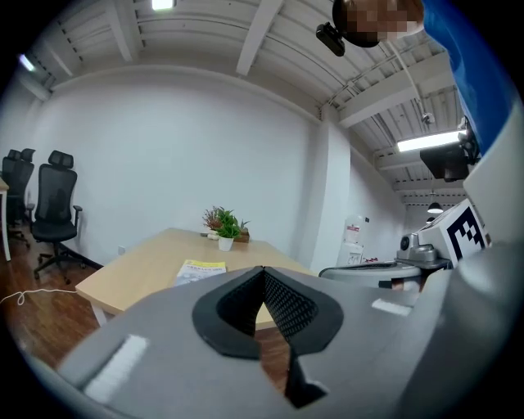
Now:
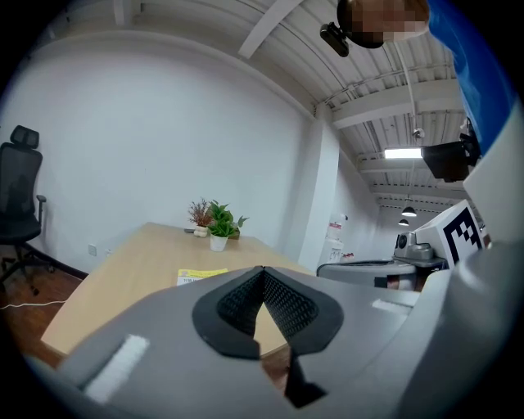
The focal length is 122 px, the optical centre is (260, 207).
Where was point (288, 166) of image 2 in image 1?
[297, 171]
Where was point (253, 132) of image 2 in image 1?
[258, 143]
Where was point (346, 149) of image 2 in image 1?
[360, 147]
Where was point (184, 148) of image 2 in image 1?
[198, 164]
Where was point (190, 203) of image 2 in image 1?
[204, 210]
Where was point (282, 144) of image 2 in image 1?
[289, 150]
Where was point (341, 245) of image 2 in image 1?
[360, 249]
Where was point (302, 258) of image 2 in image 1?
[315, 262]
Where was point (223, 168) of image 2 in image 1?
[232, 178]
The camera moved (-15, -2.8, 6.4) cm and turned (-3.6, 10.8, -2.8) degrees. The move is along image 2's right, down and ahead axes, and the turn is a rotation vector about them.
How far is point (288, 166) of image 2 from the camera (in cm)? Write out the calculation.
Same point in image 1: (297, 171)
Lens distortion: small
Without the rotation = (297, 171) rotated by (3.6, -10.8, 2.8) degrees = (275, 165)
Disparity in x = 275 - 288 = -13 px
Pixels from centre = 275 - 260 = 15 px
Depth = (focal length × move right - pixels from centre × move ahead) / disparity = (122 × (-15) - 15 × 6.4) / (-13) = (-1830 - 96) / (-13) = -1926 / (-13) = 148.2 cm
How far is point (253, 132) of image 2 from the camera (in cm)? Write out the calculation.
Same point in image 1: (258, 143)
Lens distortion: too large to triangulate
Estimated depth ≈ 119.7 cm
